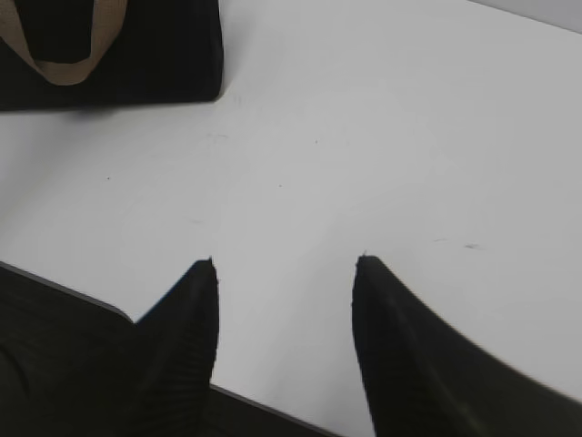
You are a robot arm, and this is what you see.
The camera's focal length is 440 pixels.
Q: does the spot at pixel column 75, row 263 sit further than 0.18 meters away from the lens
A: Yes
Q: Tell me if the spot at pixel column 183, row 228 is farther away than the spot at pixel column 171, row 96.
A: No
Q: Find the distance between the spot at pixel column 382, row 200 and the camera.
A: 0.406 meters
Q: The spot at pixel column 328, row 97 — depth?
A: 0.473 meters
